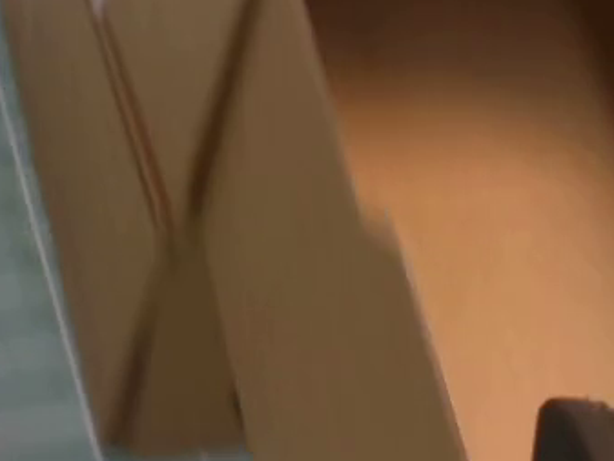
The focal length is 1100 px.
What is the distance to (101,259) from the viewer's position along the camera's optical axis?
48.3 centimetres

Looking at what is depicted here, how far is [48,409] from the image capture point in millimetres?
506

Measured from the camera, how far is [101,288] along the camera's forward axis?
1.590 feet

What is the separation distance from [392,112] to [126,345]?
144 millimetres

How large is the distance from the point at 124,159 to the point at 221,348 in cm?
8.7

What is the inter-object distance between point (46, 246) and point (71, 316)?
5.2 centimetres

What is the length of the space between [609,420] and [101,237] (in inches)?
15.30

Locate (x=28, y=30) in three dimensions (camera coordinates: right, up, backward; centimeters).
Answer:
(-15.7, 11.3, -61.4)

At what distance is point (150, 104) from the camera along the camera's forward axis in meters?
0.415

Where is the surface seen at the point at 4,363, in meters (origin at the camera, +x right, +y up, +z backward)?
(-0.144, -0.064, -0.515)

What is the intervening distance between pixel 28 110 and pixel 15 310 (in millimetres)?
138

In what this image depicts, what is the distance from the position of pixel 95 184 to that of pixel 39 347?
0.312 feet

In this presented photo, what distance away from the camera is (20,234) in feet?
1.886

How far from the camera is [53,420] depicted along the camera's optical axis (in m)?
0.502

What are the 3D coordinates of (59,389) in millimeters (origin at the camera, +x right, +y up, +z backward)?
(-117, -75, -515)

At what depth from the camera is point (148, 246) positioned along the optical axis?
0.418 metres

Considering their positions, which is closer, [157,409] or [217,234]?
[217,234]

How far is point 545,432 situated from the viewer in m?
0.116

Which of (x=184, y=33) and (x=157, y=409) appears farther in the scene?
(x=157, y=409)

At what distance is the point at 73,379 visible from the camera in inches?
20.50
